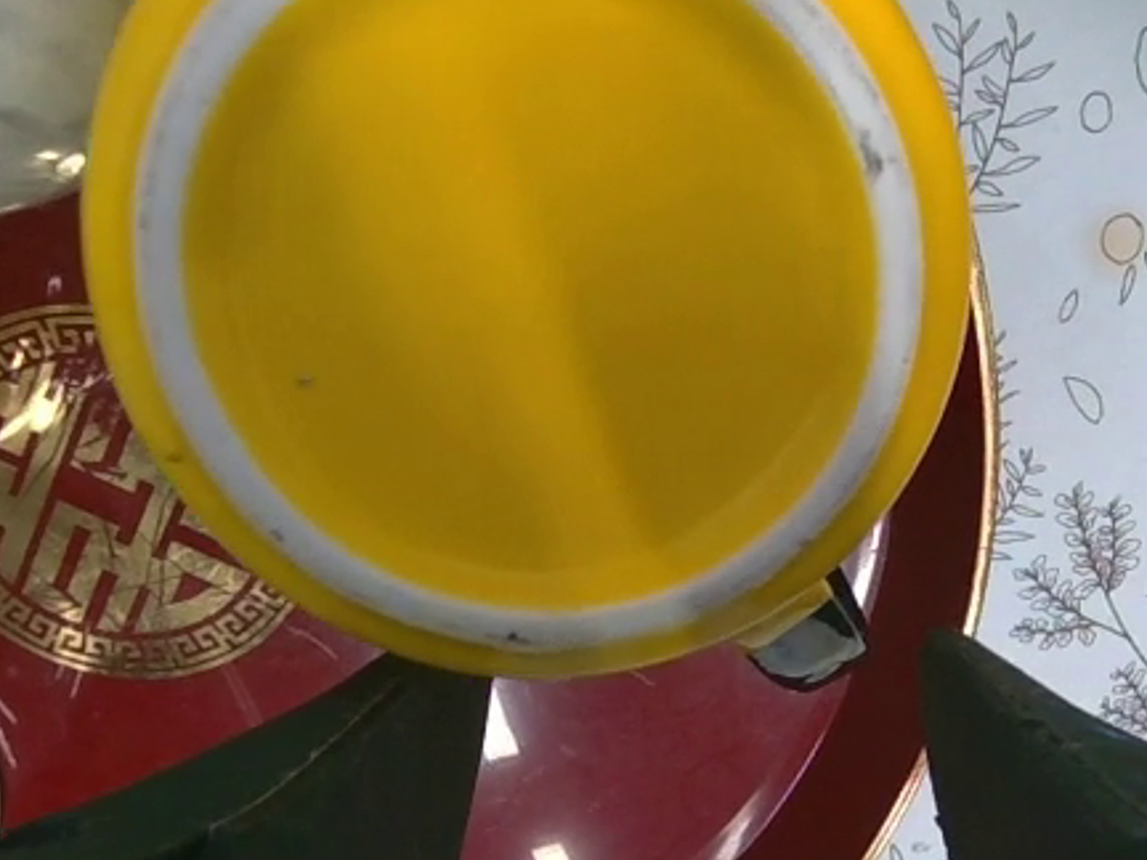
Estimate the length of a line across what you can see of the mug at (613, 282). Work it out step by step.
True size ≈ 8.0 cm
Opposite edges: (88, 282), (965, 282)
Size in pixels = 965 - 88 = 877 px
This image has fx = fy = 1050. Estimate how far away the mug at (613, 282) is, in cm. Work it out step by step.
Distance = focal length × true size / size in pixels = 1050 × 8.0 / 877 = 9.6 cm
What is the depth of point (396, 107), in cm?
8.6
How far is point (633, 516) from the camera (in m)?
0.101
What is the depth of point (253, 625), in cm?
19.5
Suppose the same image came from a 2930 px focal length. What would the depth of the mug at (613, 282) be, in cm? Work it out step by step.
Distance = focal length × true size / size in pixels = 2930 × 8.0 / 877 = 26.7 cm
